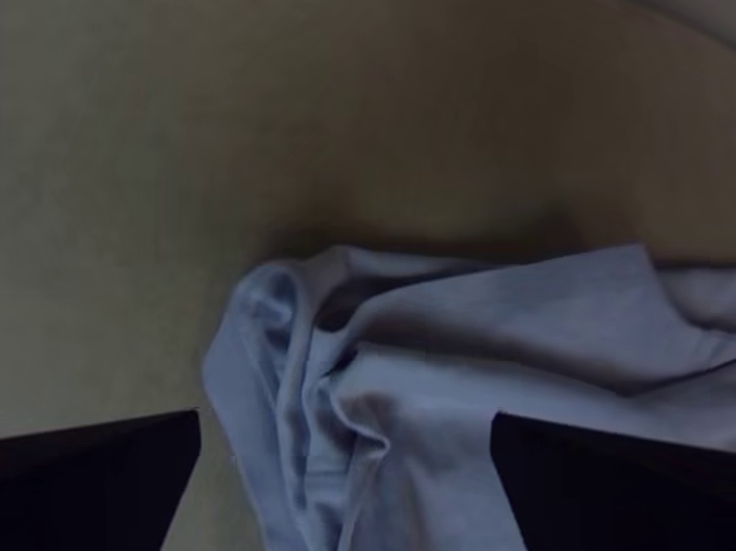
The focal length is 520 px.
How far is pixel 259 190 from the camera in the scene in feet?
0.666

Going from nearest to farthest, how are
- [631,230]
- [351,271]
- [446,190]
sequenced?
[351,271]
[446,190]
[631,230]

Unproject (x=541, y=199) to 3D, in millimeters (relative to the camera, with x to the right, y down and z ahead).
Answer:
(87, -38, 247)

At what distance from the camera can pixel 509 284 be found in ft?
0.665

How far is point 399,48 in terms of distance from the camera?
0.240 m

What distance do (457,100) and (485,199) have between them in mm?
53

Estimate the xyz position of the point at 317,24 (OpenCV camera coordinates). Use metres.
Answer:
(-0.023, -0.122, 0.228)

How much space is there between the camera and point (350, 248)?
7.90 inches

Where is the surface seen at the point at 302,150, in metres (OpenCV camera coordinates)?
(-0.027, -0.053, 0.212)

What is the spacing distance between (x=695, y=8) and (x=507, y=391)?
397 mm

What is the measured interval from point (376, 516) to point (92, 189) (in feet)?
0.549

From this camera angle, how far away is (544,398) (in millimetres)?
204

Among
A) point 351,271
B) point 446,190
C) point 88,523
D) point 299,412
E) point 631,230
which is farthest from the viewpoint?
point 631,230

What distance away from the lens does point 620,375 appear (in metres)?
0.226

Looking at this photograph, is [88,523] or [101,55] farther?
[101,55]

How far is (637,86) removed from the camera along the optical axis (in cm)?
30.3

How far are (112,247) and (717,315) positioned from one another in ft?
1.115

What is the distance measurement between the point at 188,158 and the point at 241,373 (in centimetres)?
8.9

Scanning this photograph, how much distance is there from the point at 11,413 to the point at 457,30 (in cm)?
27.9

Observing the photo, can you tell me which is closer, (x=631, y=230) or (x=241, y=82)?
(x=241, y=82)

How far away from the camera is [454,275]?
205 mm

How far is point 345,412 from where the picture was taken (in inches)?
6.92

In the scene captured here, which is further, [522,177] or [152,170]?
[522,177]
